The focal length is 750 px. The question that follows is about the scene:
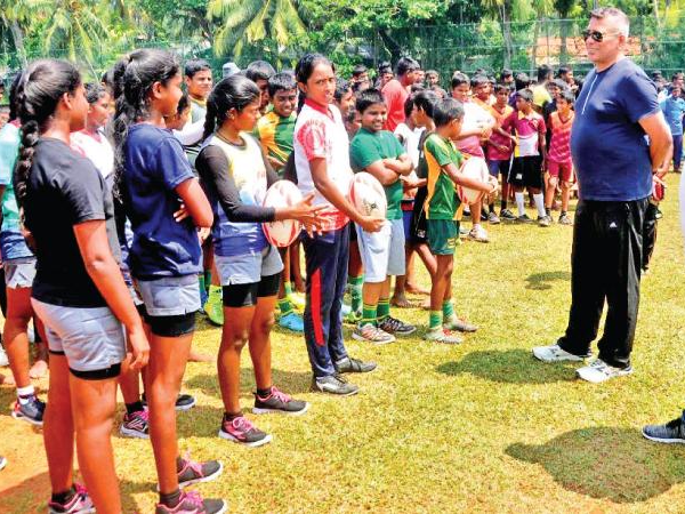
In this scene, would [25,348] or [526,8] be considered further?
[526,8]

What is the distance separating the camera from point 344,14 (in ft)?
99.2

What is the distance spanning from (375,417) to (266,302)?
1.01 metres

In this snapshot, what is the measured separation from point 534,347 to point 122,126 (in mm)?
3635

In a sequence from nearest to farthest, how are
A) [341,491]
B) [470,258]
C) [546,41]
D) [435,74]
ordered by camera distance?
1. [341,491]
2. [470,258]
3. [435,74]
4. [546,41]

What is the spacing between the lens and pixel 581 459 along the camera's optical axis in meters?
4.08

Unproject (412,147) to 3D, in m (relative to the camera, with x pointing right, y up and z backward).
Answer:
(0.72, 1.11, -7.58)

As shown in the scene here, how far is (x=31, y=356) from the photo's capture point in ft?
20.1

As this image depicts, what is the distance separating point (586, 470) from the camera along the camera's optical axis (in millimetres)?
3971

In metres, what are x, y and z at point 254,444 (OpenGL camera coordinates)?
(-0.51, -1.09, -4.34)

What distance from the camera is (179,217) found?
3358 mm

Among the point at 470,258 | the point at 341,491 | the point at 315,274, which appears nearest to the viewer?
the point at 341,491

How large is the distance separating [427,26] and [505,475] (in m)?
26.7

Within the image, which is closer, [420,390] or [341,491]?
[341,491]

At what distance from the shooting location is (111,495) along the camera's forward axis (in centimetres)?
310

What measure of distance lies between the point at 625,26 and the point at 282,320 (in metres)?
3.62

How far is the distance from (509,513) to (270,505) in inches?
46.5

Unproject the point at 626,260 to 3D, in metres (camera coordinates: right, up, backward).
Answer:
(1.92, -0.03, -4.99)

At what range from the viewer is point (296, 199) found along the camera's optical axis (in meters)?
4.29

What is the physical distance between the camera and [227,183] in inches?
154

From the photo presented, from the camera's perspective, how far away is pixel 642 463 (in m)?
4.01

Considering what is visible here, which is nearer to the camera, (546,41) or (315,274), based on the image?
(315,274)

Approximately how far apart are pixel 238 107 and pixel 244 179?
0.41 m
